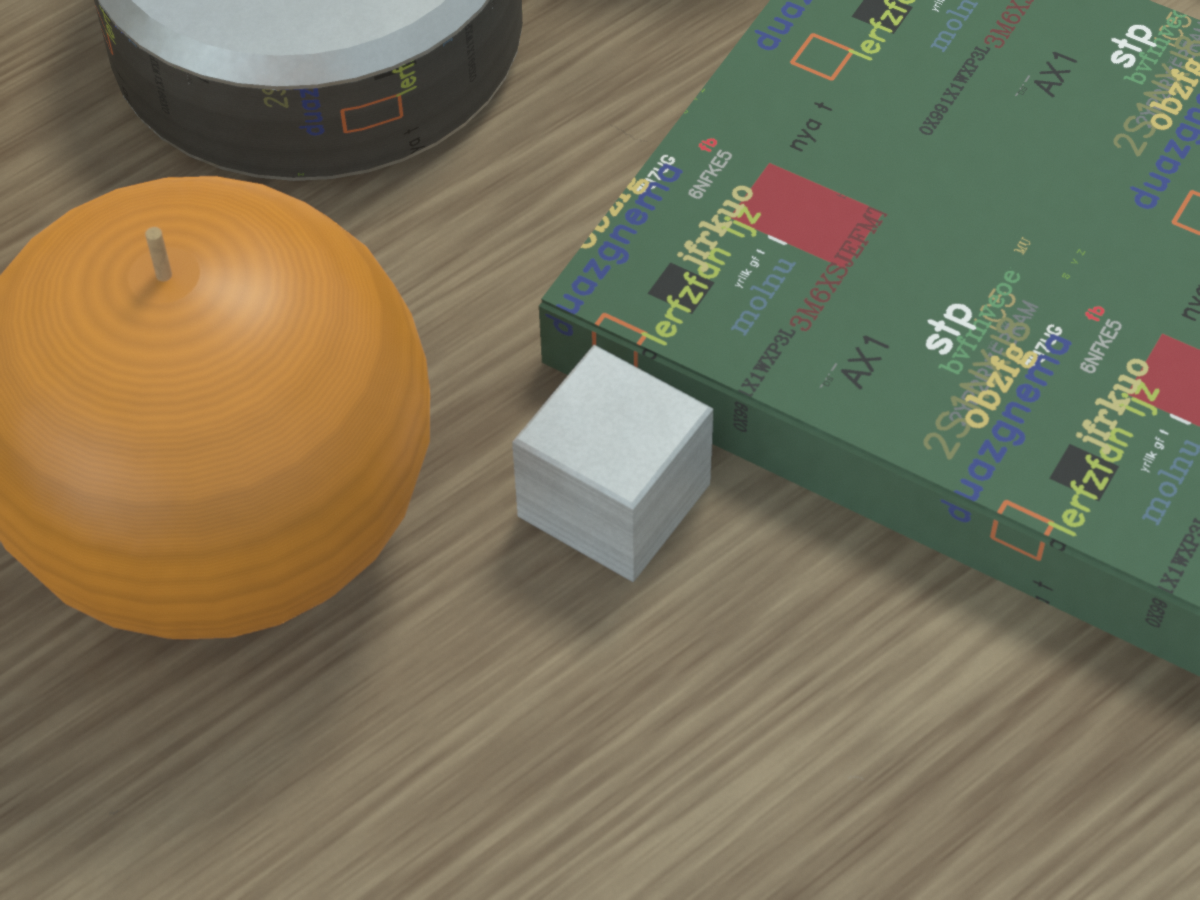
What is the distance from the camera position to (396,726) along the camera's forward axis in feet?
1.38

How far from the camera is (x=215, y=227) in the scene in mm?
391

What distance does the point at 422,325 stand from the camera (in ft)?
1.53

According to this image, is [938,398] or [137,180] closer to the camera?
[938,398]

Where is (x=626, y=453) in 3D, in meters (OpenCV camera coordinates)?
(0.005, 0.001, 0.420)

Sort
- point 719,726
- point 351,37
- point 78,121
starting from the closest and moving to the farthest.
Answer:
point 719,726 → point 351,37 → point 78,121

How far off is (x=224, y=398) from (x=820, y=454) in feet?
0.37

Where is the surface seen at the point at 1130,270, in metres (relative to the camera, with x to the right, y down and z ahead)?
(0.097, -0.033, 0.449)

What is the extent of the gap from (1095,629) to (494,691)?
0.10m

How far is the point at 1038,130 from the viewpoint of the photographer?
0.47 meters

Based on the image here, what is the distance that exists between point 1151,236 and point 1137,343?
25 millimetres

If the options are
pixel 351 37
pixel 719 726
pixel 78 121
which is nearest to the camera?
pixel 719 726

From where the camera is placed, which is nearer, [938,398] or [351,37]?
[938,398]

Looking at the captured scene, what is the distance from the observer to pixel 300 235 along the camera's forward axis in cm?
39.6

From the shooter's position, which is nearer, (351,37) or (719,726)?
(719,726)

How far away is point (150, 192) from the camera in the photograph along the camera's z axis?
0.40 meters

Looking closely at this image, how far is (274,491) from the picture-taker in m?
0.38

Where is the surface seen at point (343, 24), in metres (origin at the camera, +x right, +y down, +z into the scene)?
(-0.048, -0.080, 0.464)

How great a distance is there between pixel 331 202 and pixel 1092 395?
6.05 inches

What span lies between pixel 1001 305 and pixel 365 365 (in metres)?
0.12

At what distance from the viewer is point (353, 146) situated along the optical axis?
1.565ft

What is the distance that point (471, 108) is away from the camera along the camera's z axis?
1.604ft

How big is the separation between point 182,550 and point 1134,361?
6.77 inches
